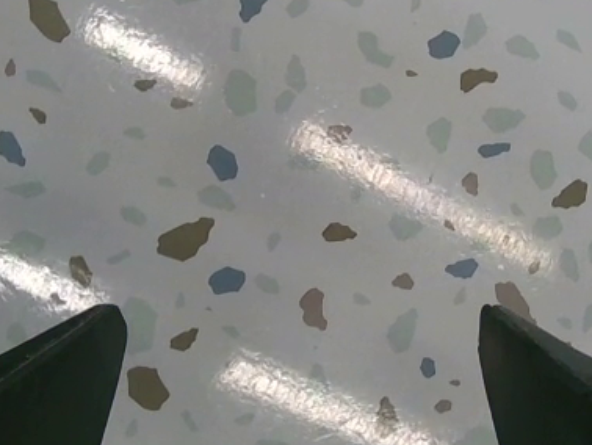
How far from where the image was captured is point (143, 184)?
264 millimetres

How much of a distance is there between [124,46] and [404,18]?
0.123 meters

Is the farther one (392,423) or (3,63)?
(392,423)

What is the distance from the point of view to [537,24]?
0.281 meters

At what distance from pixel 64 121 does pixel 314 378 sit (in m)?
0.154

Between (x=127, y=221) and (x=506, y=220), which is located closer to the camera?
(x=127, y=221)

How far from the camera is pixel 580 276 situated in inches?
11.43

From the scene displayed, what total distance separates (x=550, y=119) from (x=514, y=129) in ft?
0.063

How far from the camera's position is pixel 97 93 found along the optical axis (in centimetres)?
26.0

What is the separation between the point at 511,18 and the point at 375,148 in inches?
3.55

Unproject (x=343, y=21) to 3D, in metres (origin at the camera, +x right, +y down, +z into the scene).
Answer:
(0.021, -0.090, 0.270)

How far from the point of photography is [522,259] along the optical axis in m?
0.286

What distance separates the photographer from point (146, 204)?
0.867 feet

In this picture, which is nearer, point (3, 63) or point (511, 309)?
point (3, 63)

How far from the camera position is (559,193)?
0.287 m

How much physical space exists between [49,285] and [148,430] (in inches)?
2.96

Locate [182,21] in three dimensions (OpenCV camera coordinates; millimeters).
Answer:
(-48, -86, 262)

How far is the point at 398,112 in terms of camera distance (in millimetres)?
275

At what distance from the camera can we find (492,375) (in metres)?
0.136

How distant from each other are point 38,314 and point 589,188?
25.8 cm

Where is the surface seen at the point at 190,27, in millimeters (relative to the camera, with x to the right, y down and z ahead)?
(-45, -83, 262)
